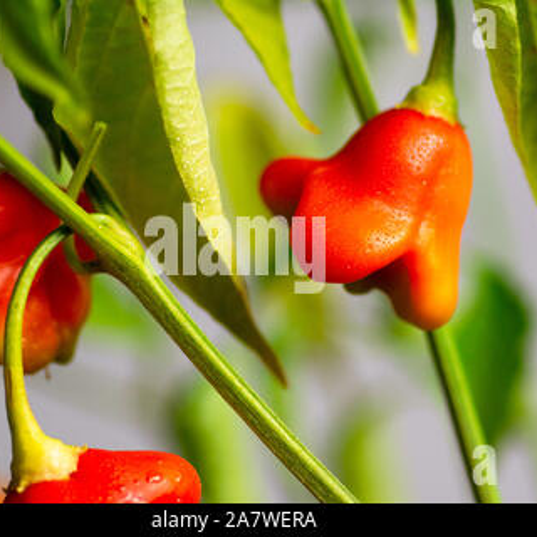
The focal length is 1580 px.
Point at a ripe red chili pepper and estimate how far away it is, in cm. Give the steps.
Position in the image: (386, 210)
Edge pixels: (341, 150), (455, 304)
Apparent span = √((455 − 341)² + (304 − 150)²) = 192 px
Actual span ≈ 4.0 cm
Distance = focal length × actual span / apparent span = 1580 × 4.0 / 192 = 32.9 cm
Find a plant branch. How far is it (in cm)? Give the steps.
Position in the image: (460, 410)
Edge pixels: (438, 329), (487, 502)
Apparent span = √((487 − 438)² + (502 − 329)²) = 180 px
Actual span ≈ 4.0 cm
Distance = focal length × actual span / apparent span = 1580 × 4.0 / 180 = 35.1 cm
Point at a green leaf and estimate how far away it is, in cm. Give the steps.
Position in the image: (494, 348)
Edge pixels: (494, 267), (494, 442)
Apparent span = 442 − 267 = 175 px
Actual span ≈ 5.6 cm
Distance = focal length × actual span / apparent span = 1580 × 5.6 / 175 = 50.6 cm
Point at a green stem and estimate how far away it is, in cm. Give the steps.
Position in the image: (230, 381)
Edge pixels: (125, 264), (338, 502)
Apparent span = √((338 − 125)² + (502 − 264)²) = 319 px
Actual span ≈ 5.8 cm
Distance = focal length × actual span / apparent span = 1580 × 5.8 / 319 = 28.7 cm
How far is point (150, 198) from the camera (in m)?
0.319
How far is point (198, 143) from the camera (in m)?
0.294
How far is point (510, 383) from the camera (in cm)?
50.3
